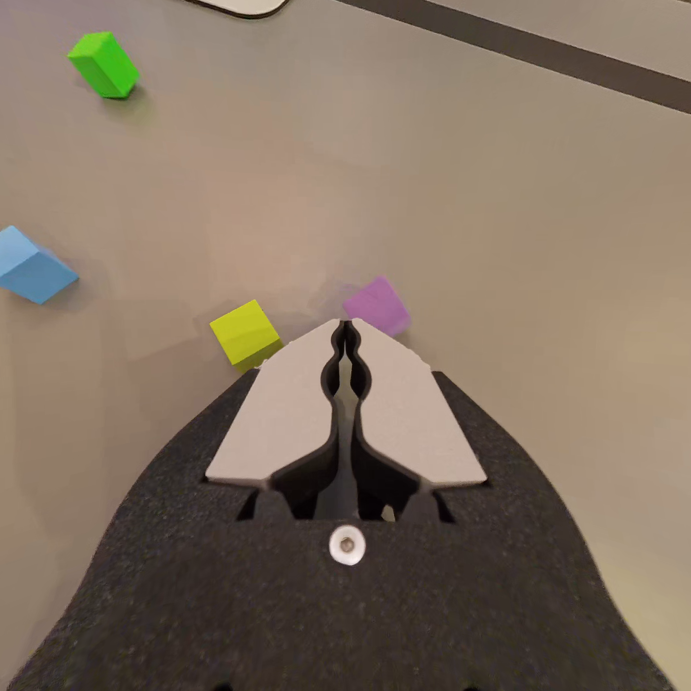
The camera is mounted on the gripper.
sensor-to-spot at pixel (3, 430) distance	0.14 m
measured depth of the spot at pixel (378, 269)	0.18 m
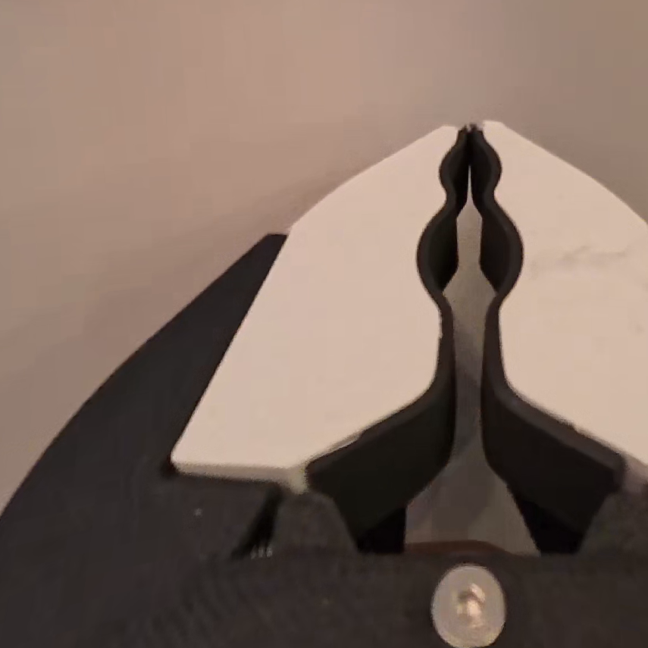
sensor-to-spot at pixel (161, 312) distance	0.17 m
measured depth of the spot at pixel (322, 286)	0.09 m
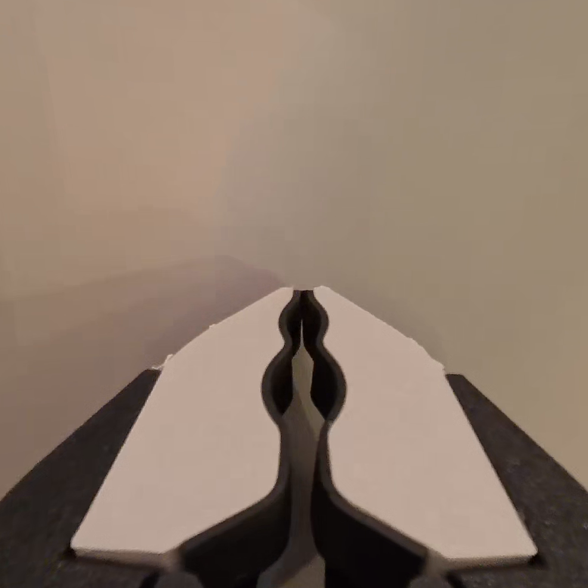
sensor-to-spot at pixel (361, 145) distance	0.18 m
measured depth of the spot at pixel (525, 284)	0.17 m
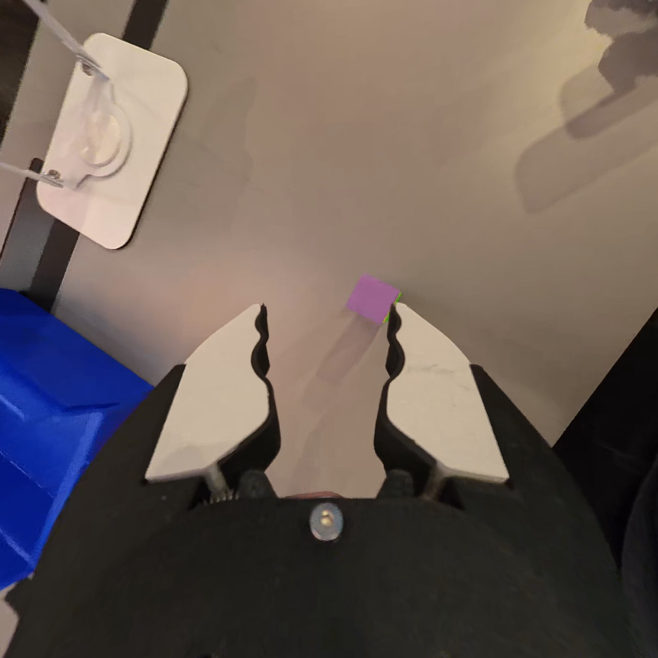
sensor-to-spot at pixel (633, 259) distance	0.22 m
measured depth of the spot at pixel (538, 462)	0.06 m
